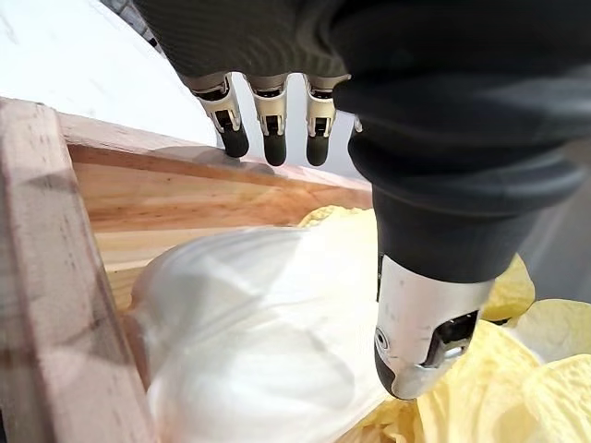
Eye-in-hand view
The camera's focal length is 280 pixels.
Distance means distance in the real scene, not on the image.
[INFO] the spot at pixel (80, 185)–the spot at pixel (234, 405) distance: 8.2 cm
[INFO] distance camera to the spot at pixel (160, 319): 8.4 cm
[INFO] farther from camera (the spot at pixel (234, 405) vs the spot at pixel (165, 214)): the spot at pixel (165, 214)
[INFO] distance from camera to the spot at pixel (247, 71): 8.1 cm
